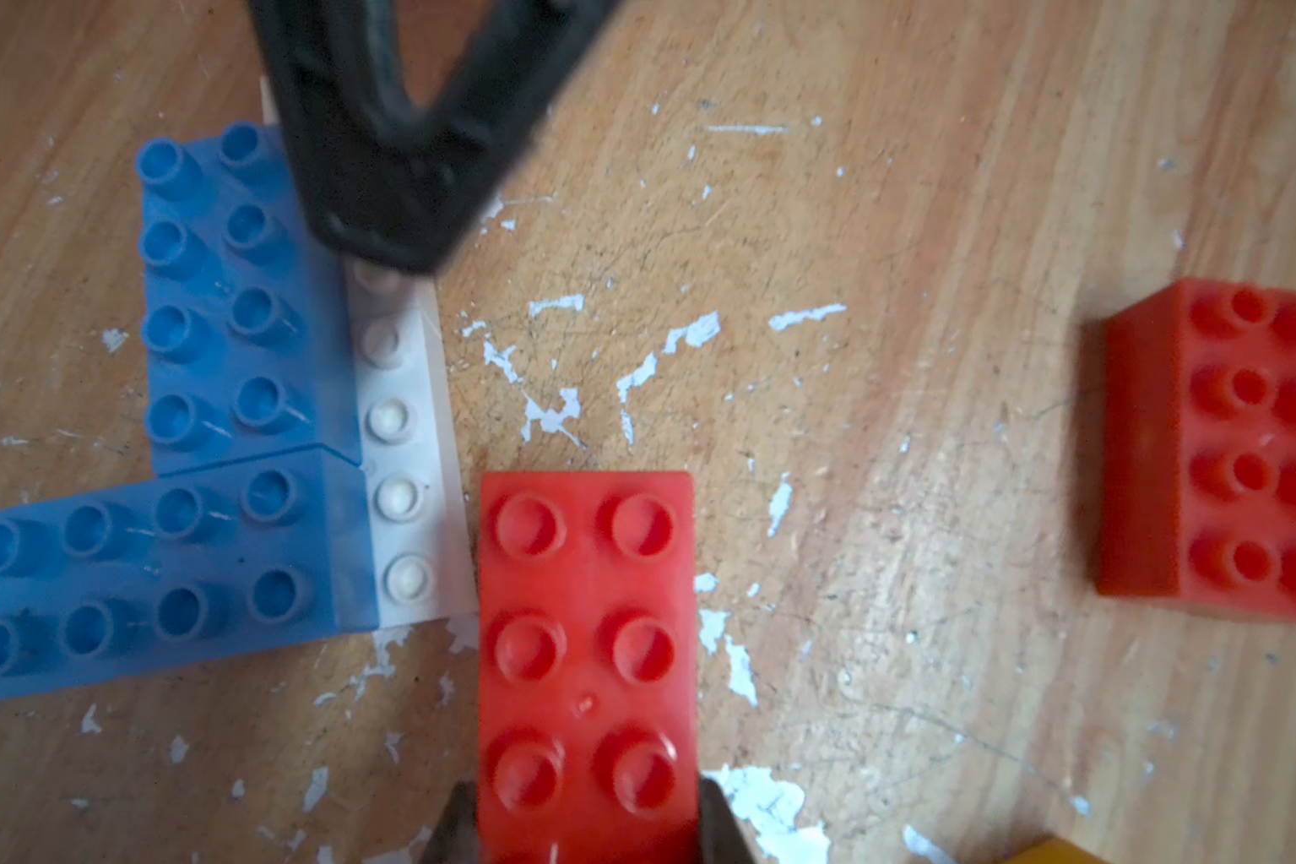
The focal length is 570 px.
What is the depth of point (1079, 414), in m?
0.13
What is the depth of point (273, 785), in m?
0.13
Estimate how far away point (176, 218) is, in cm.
10.4
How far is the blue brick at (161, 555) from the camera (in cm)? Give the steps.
True size ≈ 3.0 cm
Endpoints: (147, 482), (182, 664)
Size in pixels = sqrt((182 - 147)^2 + (664 - 482)^2) = 185 px
Depth = focal length * true size / size in pixels = 570 * 3.0 / 185 = 9.2 cm
